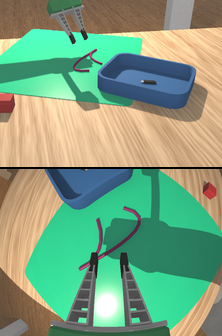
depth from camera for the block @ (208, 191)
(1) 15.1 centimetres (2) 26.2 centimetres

1

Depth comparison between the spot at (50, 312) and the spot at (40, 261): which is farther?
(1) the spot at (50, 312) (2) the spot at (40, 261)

1

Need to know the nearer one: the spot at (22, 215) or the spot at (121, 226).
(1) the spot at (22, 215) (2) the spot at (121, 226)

2

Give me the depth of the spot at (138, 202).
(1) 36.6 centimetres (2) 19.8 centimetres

2

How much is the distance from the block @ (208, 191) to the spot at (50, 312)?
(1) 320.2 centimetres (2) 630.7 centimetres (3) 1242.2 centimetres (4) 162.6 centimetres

4

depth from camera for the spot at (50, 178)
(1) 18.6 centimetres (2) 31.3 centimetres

1

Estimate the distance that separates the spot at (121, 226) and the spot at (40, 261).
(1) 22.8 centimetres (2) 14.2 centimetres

1

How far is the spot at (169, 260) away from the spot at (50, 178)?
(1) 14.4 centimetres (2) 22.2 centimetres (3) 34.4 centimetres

3

